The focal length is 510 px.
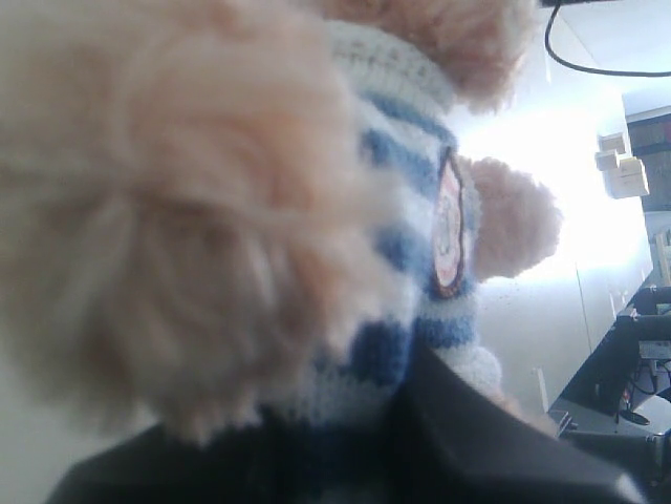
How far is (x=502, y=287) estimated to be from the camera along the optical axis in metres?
0.60

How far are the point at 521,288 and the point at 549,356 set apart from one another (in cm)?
11.4

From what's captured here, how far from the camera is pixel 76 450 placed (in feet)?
0.66

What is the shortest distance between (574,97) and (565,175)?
1.080 feet

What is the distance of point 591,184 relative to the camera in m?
1.18

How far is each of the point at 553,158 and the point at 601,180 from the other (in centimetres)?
45.2

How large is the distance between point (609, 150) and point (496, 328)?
97.2 cm

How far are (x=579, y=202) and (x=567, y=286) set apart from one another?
258 millimetres

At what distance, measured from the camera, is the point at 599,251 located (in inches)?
43.40

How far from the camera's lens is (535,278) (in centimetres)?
70.8

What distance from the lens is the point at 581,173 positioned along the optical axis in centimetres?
109.6

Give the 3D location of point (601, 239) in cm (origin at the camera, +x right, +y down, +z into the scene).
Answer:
(58.4, 2.4, 113.5)

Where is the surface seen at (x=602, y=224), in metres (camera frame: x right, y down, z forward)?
(0.610, -0.010, 1.181)

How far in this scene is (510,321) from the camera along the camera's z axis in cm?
60.5

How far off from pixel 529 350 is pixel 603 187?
81.8 centimetres

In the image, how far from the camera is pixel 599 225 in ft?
3.79

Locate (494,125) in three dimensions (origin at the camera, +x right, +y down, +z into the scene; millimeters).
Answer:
(211, -135, 678)

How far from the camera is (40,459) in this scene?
0.625ft
